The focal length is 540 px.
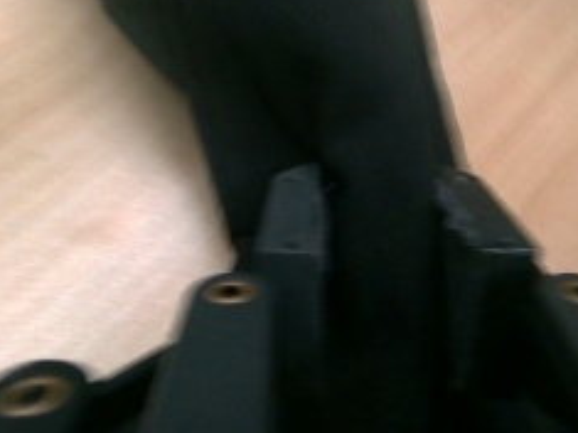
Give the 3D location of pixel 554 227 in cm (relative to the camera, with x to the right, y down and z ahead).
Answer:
(7.2, 0.3, 14.1)

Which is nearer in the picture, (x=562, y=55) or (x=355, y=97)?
(x=355, y=97)

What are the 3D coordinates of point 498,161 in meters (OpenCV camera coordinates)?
(0.058, -0.015, 0.145)

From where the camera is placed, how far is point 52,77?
133 millimetres

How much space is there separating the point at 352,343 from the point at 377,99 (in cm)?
4.3

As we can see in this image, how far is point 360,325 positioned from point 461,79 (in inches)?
3.74

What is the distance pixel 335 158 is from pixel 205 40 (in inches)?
1.42

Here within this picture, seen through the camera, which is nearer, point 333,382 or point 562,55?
point 333,382

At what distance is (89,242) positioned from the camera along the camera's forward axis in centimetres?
12.1

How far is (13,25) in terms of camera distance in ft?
0.448

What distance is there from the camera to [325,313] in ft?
0.273

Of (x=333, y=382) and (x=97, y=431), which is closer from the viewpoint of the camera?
(x=97, y=431)

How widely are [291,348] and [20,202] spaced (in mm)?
78

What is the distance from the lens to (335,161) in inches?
3.81

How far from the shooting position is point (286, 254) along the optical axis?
0.256 feet

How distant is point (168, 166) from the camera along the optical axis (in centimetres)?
13.0

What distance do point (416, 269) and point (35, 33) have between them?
112mm

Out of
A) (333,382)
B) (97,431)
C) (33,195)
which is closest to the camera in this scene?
(97,431)

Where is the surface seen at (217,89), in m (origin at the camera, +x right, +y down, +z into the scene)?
(-0.014, -0.026, 0.110)

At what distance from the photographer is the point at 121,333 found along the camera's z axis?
11.6 cm

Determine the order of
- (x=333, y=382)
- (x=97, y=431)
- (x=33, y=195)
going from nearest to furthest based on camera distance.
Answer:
(x=97, y=431), (x=333, y=382), (x=33, y=195)

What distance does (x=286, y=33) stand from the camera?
0.100 meters

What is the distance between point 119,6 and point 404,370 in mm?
101
